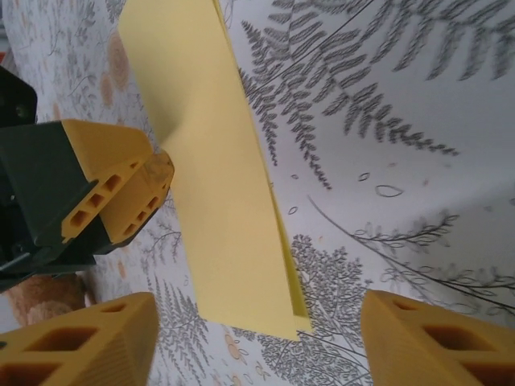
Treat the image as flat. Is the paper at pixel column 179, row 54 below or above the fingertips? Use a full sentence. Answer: The paper at pixel column 179, row 54 appears above the fingertips in the image.
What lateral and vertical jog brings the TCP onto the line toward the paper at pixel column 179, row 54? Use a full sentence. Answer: In the plane perpendicular to the gripper's axis, the tool must move to align with the paper by 0.043 m left and 0.063 m up.
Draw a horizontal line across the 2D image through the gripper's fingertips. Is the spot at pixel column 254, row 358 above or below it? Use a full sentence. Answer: In the 2D image, the spot at pixel column 254, row 358 is below the gripper's fingertips.
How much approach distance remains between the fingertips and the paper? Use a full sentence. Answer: To be level with the paper, the gripper must still advance 0.119 m.
